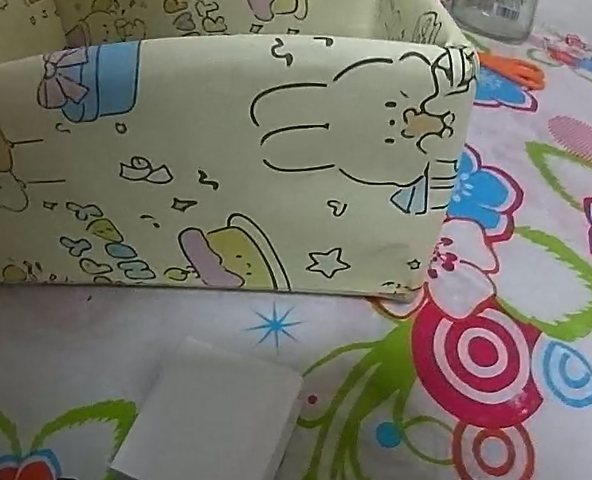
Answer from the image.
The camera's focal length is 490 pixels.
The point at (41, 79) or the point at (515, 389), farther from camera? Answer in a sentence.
The point at (515, 389) is more distant.
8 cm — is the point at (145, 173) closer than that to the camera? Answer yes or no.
No.
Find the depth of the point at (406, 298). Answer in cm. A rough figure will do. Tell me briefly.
Depth: 18 cm.
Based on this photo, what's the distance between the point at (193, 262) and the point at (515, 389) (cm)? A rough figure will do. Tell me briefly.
Around 12 cm, point to point.
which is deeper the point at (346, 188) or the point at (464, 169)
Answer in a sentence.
The farther one is the point at (464, 169).
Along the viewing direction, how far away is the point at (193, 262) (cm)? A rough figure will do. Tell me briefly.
About 16 cm.
